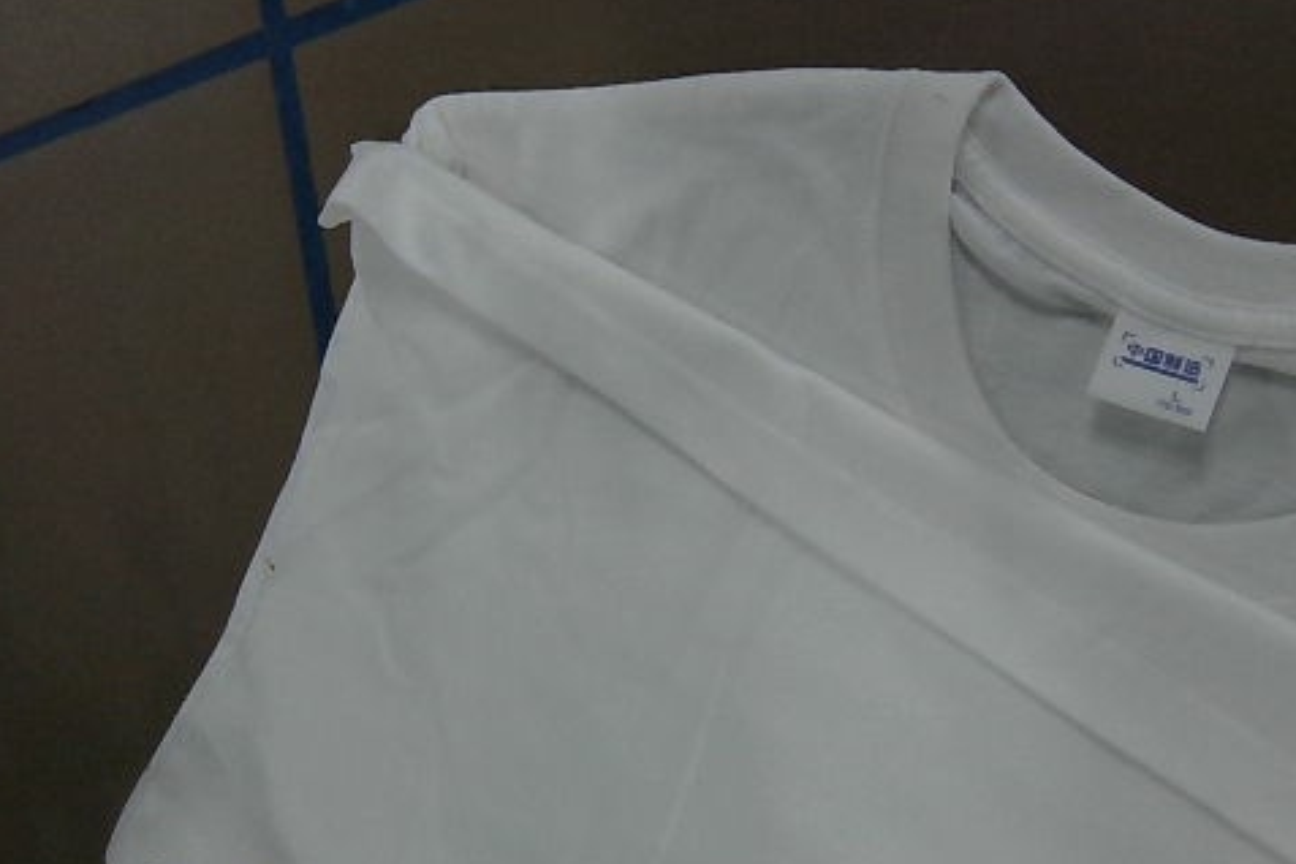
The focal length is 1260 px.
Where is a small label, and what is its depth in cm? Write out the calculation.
Location: (1166, 376)
Opposite edges: (1100, 351), (1219, 391)
Size in pixels = √((1219 − 1100)² + (391 − 351)²) = 126 px
True size ≈ 3.0 cm
Distance from the camera = focal length × true size / size in pixels = 1260 × 3.0 / 126 = 30.0 cm
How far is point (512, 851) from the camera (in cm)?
38.8
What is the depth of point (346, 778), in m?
0.412
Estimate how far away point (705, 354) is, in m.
0.365
